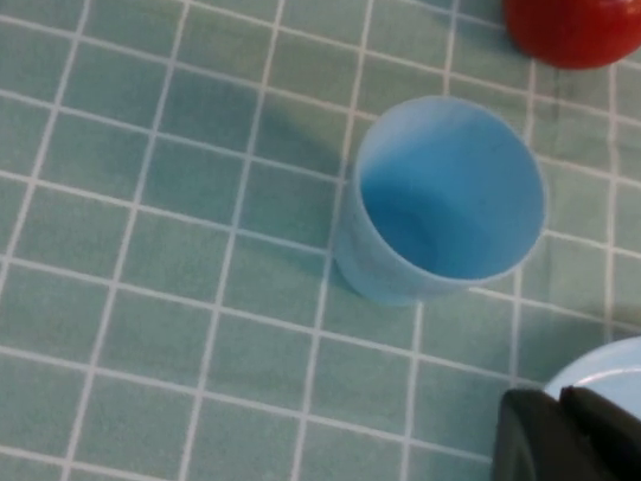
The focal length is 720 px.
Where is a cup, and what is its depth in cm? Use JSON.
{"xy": [438, 199], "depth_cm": 36.5}
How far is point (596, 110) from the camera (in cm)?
44.1
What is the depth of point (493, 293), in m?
0.389
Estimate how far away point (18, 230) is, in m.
0.361
